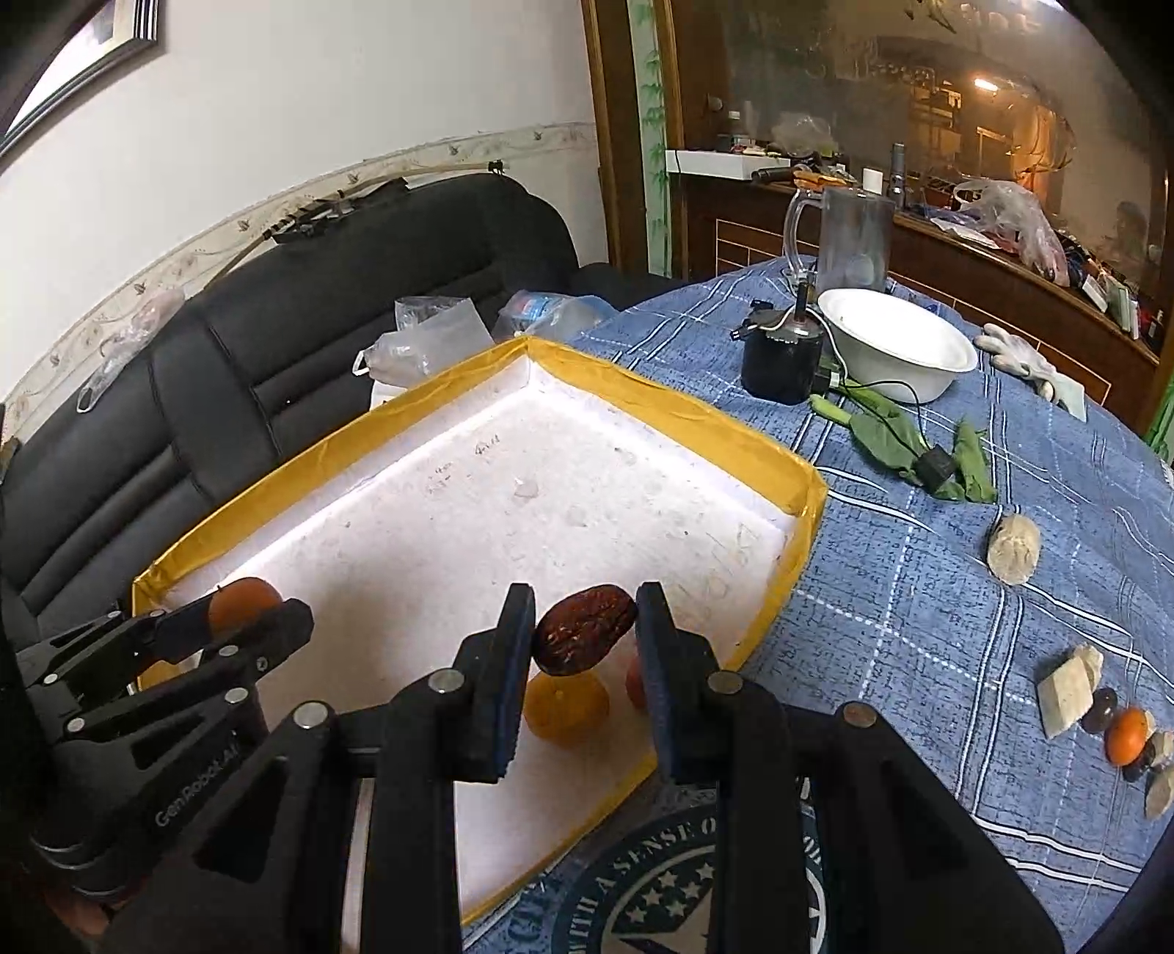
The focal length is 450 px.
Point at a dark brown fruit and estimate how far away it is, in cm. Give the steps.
Position in the image: (585, 624)
Endpoints: (541, 669), (621, 588)
Span in the image = √((621 − 541)² + (669 − 588)²) = 114 px
True span ≈ 3.1 cm
Depth = focal length × true span ÷ span in the image = 450 × 3.1 ÷ 114 = 12.2 cm
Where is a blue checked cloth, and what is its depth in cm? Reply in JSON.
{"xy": [899, 617], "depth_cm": 17.7}
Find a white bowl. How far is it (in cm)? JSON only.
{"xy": [890, 339], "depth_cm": 32.6}
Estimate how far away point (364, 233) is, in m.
0.78
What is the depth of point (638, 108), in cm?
96.7
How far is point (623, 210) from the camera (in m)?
1.16
